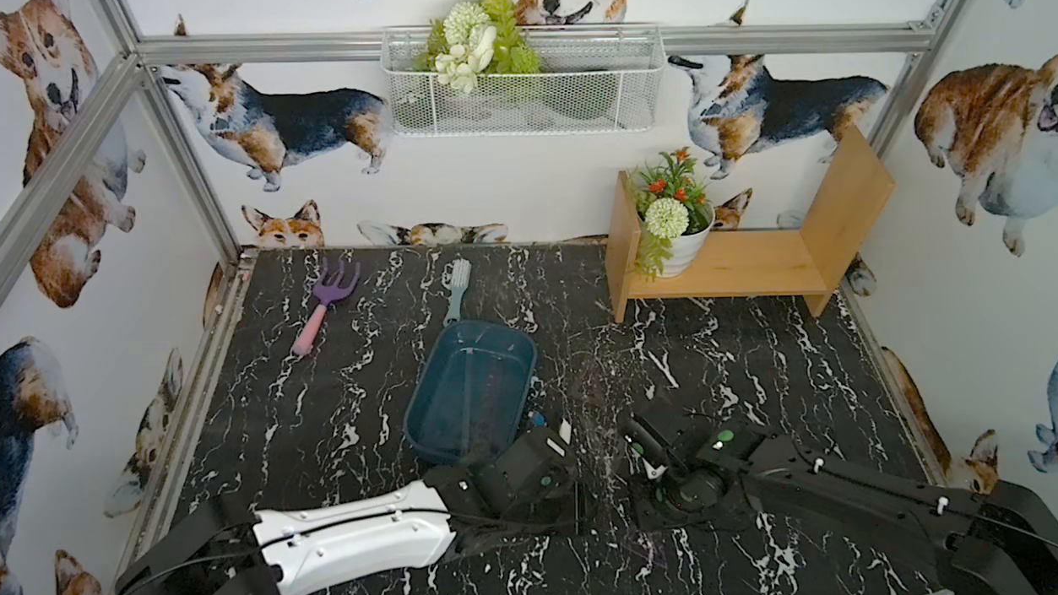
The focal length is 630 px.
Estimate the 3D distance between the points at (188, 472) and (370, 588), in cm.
34.3
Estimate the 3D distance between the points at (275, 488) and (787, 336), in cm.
87.7
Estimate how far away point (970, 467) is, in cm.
92.7
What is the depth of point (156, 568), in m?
0.46
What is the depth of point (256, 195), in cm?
117.8
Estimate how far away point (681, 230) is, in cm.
97.1
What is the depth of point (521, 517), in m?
0.67
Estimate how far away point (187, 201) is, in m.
1.13
